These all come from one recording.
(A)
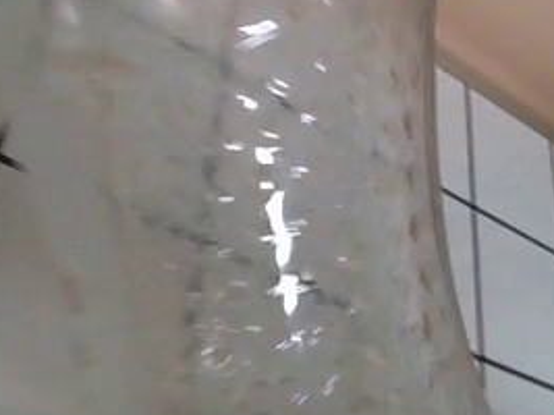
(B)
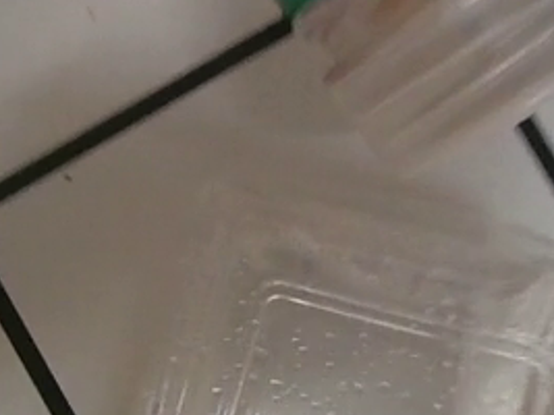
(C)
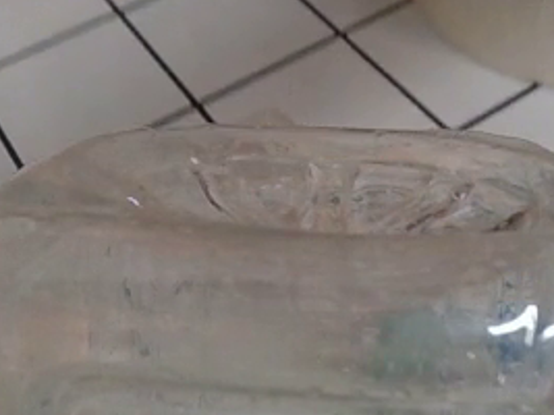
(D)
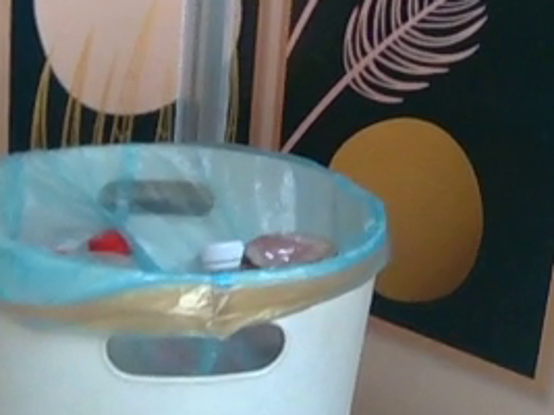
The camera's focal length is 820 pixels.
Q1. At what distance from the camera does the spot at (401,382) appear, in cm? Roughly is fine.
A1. 82

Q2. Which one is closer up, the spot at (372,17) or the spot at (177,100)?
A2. spot at (372,17)

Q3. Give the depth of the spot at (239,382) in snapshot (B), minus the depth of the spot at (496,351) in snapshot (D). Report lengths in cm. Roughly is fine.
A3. -60

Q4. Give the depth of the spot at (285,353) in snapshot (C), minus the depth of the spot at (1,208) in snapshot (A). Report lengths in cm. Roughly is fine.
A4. -27

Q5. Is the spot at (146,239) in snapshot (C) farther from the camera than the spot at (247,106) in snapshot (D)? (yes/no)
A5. No

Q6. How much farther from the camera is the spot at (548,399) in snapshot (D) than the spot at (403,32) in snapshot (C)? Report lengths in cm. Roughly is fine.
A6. 24

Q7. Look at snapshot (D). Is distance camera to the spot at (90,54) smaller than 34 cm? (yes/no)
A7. No

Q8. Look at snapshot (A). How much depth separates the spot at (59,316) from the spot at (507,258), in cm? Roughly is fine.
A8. 21

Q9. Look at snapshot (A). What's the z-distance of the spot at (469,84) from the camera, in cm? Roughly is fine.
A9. 58

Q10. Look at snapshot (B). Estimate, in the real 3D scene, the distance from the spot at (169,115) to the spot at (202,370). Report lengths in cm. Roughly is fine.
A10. 5

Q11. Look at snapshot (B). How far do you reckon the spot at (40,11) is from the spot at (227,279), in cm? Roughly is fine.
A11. 6

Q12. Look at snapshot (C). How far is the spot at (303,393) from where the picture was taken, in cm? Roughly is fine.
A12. 5

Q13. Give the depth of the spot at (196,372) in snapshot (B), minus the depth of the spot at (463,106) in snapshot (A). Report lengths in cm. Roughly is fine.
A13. -41

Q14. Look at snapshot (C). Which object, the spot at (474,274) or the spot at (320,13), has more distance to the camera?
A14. spot at (320,13)

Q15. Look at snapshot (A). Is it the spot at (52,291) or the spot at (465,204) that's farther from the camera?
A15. spot at (465,204)

